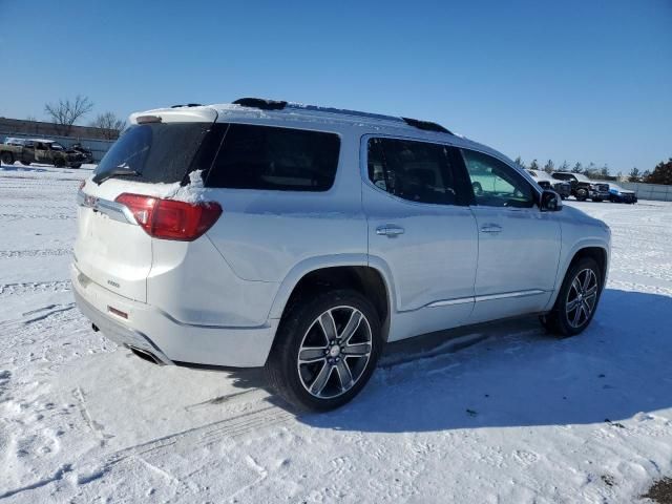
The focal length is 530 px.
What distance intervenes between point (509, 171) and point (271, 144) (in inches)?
95.3

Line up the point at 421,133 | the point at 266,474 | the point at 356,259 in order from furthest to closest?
1. the point at 421,133
2. the point at 356,259
3. the point at 266,474

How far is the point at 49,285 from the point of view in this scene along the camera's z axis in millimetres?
5801

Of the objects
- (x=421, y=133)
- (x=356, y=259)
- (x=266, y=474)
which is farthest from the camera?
(x=421, y=133)

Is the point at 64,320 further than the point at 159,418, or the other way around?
the point at 64,320

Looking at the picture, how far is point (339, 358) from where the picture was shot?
346 centimetres

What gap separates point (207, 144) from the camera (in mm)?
2961

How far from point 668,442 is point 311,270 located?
7.94 feet

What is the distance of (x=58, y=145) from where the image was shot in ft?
109

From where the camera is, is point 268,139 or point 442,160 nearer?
point 268,139

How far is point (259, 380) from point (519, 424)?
1781 mm

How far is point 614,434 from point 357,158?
2.38m

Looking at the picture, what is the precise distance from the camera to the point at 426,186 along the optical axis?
3926 millimetres

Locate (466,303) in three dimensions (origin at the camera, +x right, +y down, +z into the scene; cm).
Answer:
(102, 40, 413)

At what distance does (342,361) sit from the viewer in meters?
3.47

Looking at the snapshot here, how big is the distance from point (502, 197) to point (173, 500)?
3391 millimetres

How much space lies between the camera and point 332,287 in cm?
340

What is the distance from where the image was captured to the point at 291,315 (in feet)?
10.4

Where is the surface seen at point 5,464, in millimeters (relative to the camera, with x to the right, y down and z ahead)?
(-1649, 1062, 2650)

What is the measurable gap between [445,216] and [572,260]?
2.06 meters

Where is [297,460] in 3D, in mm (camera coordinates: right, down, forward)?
(-206, 1121, 2855)

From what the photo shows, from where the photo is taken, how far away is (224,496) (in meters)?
2.53

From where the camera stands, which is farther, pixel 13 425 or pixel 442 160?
pixel 442 160
